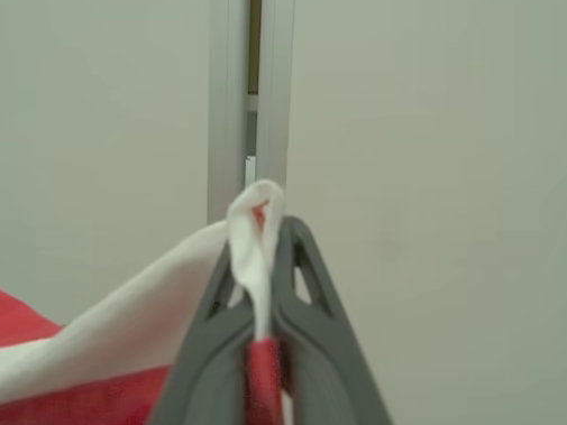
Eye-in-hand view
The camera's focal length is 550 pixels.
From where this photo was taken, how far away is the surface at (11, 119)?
About 60 cm

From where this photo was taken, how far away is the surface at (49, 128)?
About 59 cm

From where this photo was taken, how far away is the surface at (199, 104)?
About 56 cm

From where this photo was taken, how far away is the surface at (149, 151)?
About 57 cm

